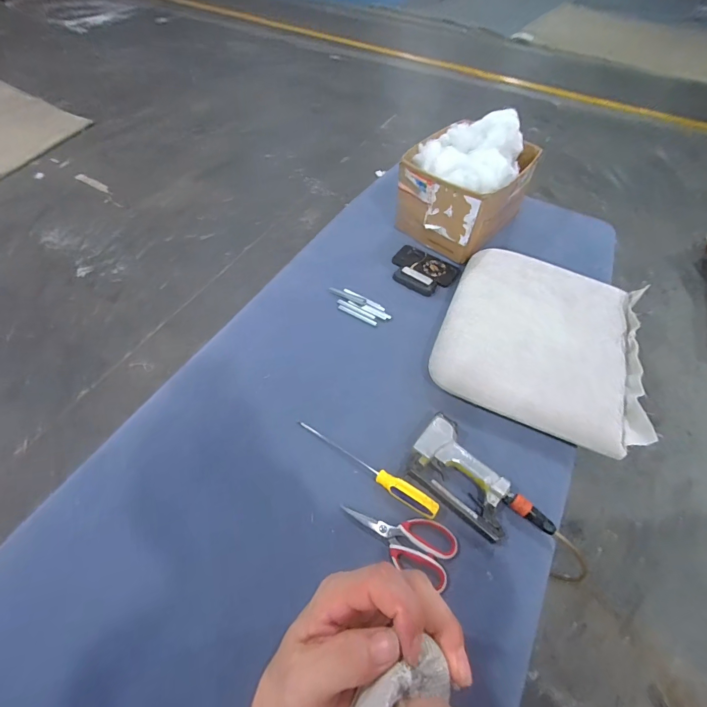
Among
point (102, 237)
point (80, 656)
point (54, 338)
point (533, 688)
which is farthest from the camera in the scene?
point (102, 237)

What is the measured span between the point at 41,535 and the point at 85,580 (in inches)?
5.05

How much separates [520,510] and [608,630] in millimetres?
912

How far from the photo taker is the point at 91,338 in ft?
5.66

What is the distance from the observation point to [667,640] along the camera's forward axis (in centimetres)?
109.5

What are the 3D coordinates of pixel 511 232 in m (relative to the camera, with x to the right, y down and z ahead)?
(0.458, -0.351, 1.081)

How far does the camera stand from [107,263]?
77.84 inches

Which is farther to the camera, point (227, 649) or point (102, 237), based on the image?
point (102, 237)

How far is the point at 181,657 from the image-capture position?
20.15 inches

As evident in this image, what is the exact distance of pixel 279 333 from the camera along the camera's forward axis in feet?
2.72

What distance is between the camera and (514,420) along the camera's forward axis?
0.70m

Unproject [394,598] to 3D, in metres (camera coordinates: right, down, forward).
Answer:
(0.024, 0.144, 0.218)

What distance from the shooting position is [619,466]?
1.40 m

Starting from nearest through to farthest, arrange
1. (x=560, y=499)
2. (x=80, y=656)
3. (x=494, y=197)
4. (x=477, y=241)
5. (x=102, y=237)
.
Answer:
(x=80, y=656) → (x=560, y=499) → (x=494, y=197) → (x=477, y=241) → (x=102, y=237)

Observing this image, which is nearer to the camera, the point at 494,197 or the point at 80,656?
the point at 80,656

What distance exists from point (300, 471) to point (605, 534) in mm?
1203

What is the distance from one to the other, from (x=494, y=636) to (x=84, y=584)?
0.61 metres

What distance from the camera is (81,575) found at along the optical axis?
0.56 metres

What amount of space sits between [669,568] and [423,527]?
1.18m

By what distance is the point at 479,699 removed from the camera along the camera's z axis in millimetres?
507

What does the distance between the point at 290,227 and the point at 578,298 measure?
1717mm

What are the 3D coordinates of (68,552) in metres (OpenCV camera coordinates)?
(-0.446, 0.311, 0.581)

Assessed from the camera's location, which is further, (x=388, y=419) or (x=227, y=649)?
(x=388, y=419)
